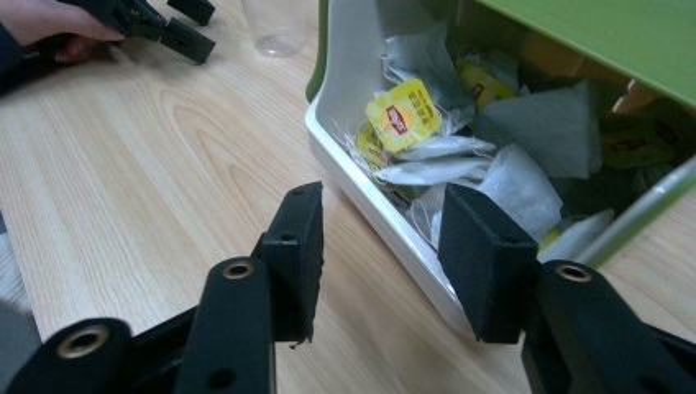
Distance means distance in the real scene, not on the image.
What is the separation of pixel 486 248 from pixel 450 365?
0.109 metres

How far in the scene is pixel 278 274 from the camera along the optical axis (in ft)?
0.242

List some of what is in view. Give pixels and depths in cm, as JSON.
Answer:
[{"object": "bare table", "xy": [123, 189], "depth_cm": 22.8}, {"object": "tea bags", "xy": [460, 168], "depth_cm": 16.1}]

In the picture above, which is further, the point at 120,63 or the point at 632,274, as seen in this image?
the point at 120,63

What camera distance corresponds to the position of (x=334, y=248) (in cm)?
19.9

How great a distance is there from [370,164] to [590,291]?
0.128m

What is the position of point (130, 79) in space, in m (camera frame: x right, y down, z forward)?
(-0.190, -0.102, 0.310)

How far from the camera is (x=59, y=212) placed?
8.54 inches

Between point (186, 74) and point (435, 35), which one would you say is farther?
point (186, 74)

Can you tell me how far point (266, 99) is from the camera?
290 mm

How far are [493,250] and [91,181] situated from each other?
0.256m

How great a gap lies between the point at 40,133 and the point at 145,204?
0.123 meters

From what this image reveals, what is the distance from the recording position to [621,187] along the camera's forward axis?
5.83 inches

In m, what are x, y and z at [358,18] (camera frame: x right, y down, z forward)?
(0.005, -0.081, 0.161)

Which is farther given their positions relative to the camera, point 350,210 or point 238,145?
point 238,145

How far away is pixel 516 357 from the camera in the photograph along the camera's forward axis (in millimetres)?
163

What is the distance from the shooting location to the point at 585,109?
13.9cm

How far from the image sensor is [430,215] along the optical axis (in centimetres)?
15.3
